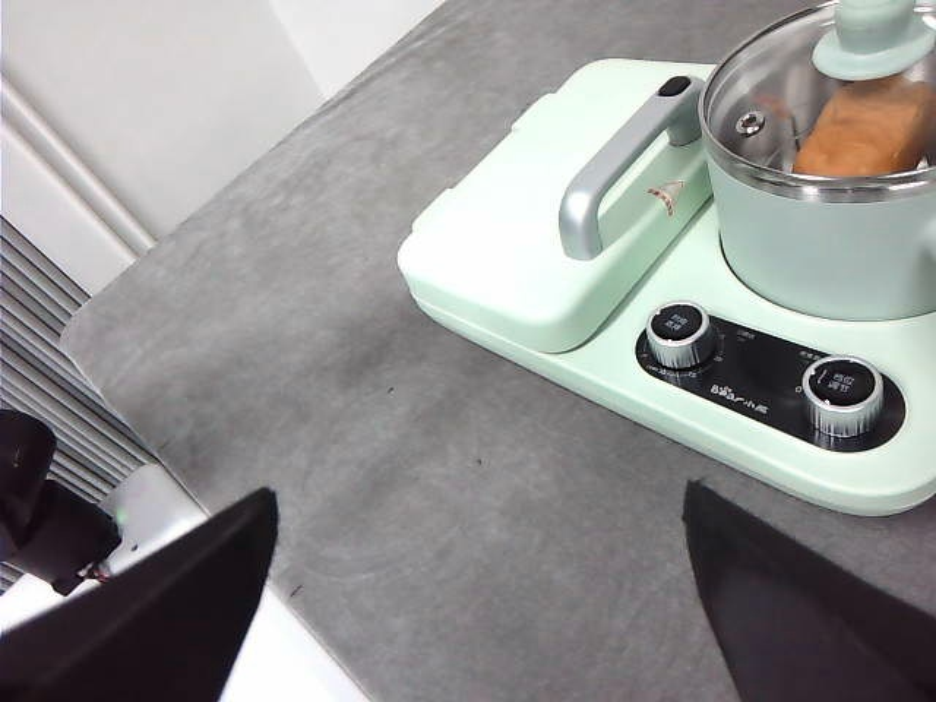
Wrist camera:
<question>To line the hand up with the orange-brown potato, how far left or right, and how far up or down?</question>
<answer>Move the gripper 0.18 m to the right and 0.06 m up.</answer>
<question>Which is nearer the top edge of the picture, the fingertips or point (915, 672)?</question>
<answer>The fingertips are nearer the top of the picture than point (915, 672).</answer>
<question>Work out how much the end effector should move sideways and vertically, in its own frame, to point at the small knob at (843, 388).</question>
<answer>Aligning the claw with the small knob at (843, 388) in the tool frame takes 0.16 m to the right and 0.05 m down.</answer>
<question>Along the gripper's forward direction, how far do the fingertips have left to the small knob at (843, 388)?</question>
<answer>I'd say 0.17 m.</answer>
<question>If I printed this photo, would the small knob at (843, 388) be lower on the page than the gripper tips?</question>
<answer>No.</answer>
